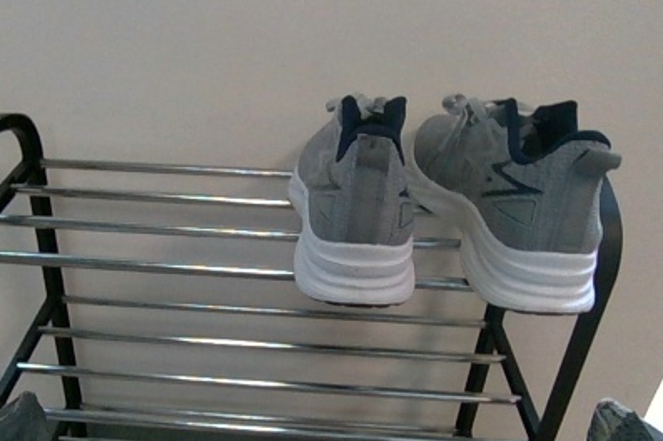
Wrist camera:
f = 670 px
From the fingertips, the distance to the grey sneaker located at (503, 174) comes to 35.6 centimetres.
